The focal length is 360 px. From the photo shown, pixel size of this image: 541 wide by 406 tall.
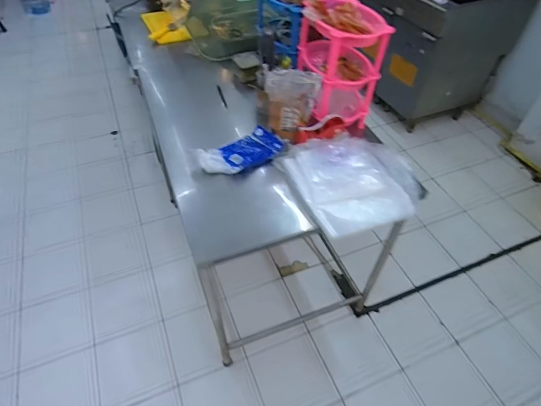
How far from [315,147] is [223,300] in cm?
98.9

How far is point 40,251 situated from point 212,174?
1420 mm

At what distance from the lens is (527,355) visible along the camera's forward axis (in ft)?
5.221

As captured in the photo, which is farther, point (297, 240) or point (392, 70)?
point (392, 70)

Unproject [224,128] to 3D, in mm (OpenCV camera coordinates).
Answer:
(-285, -456, 2186)

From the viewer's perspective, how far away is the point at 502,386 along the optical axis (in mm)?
1489

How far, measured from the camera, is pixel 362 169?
3.438 feet

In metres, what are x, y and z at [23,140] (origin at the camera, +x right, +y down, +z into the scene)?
(-1.598, -0.404, 2.304)

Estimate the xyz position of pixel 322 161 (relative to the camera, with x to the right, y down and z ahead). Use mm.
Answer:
(152, -121, 1045)

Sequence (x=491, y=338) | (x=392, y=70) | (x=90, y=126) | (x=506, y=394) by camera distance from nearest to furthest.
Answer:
1. (x=506, y=394)
2. (x=491, y=338)
3. (x=392, y=70)
4. (x=90, y=126)

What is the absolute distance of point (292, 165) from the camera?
106.7 centimetres

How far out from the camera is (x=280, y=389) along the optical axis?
1.459m

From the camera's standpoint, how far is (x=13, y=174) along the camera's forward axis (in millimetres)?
2060

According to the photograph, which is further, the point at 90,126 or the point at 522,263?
the point at 90,126

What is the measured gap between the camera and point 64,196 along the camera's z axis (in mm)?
2105

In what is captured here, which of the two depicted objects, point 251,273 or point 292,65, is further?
point 251,273

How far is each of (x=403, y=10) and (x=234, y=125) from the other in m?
1.150

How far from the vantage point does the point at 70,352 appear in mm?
1578

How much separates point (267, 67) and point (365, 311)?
1.192m

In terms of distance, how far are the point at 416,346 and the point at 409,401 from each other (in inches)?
10.02

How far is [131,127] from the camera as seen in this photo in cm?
245.1

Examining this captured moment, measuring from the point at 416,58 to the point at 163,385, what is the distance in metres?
2.143

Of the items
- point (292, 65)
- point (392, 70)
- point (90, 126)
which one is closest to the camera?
point (292, 65)
